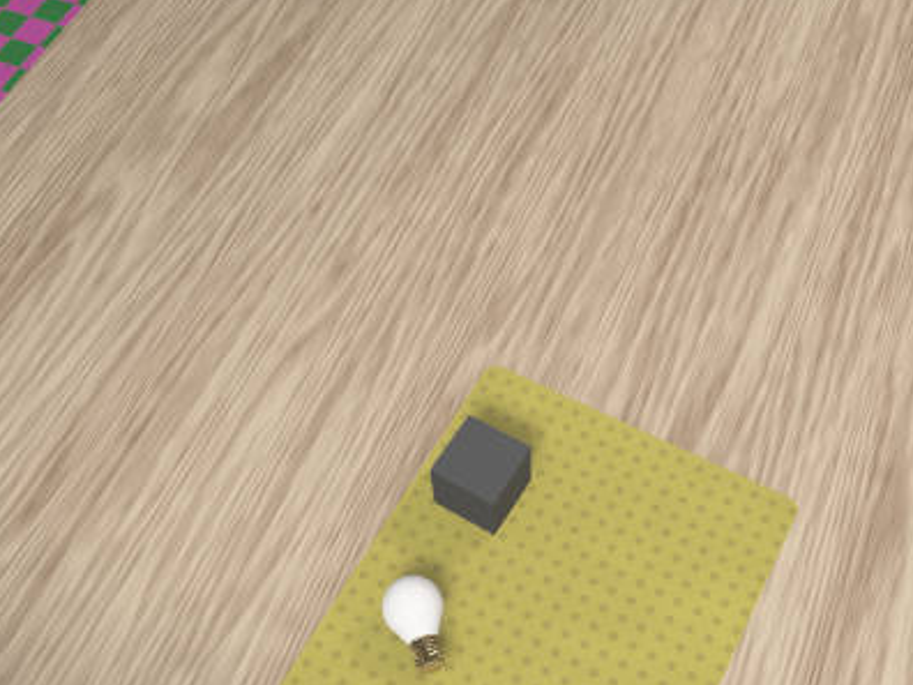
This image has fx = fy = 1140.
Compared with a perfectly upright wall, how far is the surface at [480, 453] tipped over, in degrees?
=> 90°.
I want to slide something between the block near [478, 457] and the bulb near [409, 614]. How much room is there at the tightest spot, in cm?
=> 4.9 centimeters.
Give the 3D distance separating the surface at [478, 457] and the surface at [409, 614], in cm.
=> 9.9 centimeters.
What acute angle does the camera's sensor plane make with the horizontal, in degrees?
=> 34°.
